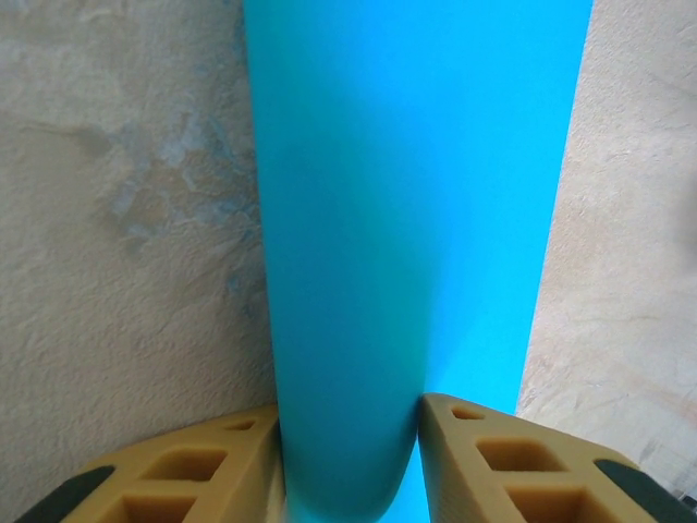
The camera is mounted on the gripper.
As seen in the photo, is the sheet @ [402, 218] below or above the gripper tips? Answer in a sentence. The sheet @ [402, 218] appears above the gripper tips in the photo.
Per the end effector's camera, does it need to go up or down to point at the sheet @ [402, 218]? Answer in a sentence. Going by the hand-eye camera, the hand must shift toward the sheet @ [402, 218] up.
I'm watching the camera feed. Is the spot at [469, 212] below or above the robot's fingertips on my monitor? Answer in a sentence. In the camera image, the spot at [469, 212] is above the robot's fingertips.
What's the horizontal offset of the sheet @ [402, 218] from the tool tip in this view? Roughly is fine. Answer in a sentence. Taken left-right from the claw, the sheet @ [402, 218] is located 1 centimetre to the right.
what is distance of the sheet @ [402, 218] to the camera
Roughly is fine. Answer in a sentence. The camera sees the sheet @ [402, 218] at a depth of 8 centimetres.
